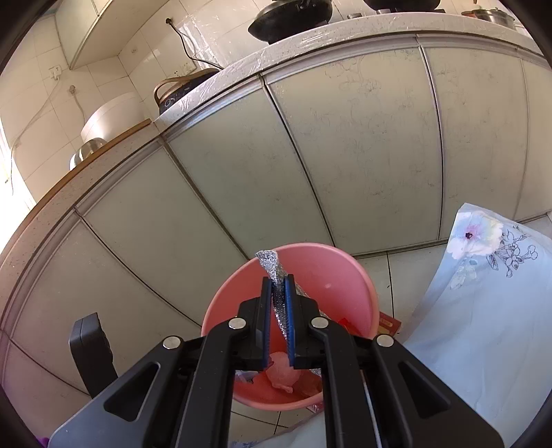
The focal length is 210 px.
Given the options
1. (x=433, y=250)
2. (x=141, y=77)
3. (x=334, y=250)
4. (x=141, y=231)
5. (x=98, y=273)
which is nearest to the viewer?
(x=334, y=250)

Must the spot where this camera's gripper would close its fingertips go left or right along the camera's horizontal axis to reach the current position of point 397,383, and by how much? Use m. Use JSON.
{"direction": "right", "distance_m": 0.036}

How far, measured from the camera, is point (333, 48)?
0.327 m

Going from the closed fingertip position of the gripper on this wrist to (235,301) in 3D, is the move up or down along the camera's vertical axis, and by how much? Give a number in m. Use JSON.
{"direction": "down", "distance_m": 0.076}

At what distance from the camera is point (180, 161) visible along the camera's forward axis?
62.8 cm

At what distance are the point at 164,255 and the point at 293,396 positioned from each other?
19.32 inches

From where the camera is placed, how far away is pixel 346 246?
737 mm

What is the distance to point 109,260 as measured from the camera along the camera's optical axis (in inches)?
15.31

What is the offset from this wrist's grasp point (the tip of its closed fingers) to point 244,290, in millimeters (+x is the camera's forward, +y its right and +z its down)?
(187, -52, 61)

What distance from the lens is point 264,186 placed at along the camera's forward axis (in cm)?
63.5

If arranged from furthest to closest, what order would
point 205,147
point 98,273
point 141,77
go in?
point 141,77 > point 205,147 > point 98,273

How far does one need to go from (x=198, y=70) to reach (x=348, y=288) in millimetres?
1211

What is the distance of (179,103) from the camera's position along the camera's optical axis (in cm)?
47.4

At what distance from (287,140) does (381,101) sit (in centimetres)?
26.2

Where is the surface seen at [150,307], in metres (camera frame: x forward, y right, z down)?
(0.466, -0.338, 0.213)

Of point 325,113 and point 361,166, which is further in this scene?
point 361,166

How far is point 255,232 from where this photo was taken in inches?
31.04

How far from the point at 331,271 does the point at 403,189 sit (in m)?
0.406

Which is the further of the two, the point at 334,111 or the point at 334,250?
the point at 334,111

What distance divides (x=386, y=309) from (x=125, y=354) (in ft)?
2.581

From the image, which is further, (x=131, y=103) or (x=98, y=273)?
(x=131, y=103)

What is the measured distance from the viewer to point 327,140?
49.3cm

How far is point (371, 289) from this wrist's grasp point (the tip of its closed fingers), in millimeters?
123

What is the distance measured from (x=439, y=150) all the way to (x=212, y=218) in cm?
76.6

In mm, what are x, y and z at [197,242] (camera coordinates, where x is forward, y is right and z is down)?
(676, -264, 51)

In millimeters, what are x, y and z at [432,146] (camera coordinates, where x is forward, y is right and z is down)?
(414, 405, -211)

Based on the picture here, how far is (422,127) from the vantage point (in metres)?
0.392
